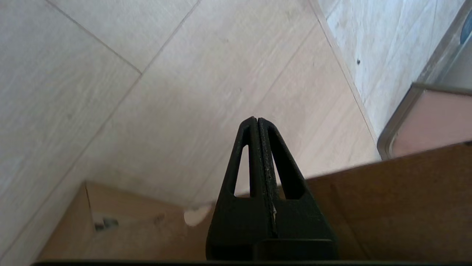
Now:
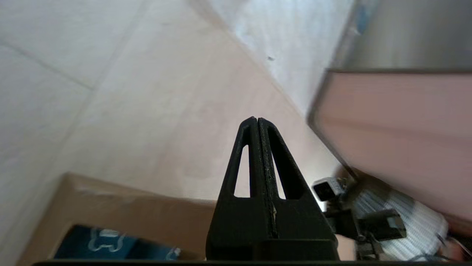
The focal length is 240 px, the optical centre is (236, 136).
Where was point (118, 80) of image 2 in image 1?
[175, 65]
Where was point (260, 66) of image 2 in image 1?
[346, 70]
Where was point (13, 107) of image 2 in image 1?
[34, 84]
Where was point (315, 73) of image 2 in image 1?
[401, 87]
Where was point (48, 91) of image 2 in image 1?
[83, 67]
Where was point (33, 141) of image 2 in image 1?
[54, 134]
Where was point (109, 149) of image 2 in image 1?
[149, 153]
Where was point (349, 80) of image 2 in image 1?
[447, 102]
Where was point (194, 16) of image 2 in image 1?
out of view
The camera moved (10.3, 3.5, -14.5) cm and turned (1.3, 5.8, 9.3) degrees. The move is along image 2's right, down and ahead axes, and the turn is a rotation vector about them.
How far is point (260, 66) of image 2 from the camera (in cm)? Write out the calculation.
Match in image 1: (346, 70)
Lens distortion: small
With the camera's turn undone = (346, 70) rotated by (-1.3, -5.8, -9.3) degrees = (306, 64)
Parallax in x = 306 - 260 = 46 px
Pixels from centre = 306 - 236 = 70 px
Depth = (focal length * move right - pixels from centre * move ahead) / parallax = (240 * 10.3 - 70 * (-14.5)) / 46 = (2472 - (-1015)) / 46 = 3487 / 46 = 75.8 cm
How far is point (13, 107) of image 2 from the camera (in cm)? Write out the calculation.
Match in image 1: (34, 84)
Lens distortion: small
With the camera's turn undone = (34, 84) rotated by (-1.3, -5.8, -9.3) degrees = (-17, 123)
Parallax in x = -17 - 13 = -30 px
Pixels from centre = -17 - 236 = -253 px
Depth = (focal length * move right - pixels from centre * move ahead) / parallax = (240 * 10.3 - (-253) * (-14.5)) / (-30) = (2472 - 3668.5) / (-30) = -1196.5 / (-30) = 39.9 cm
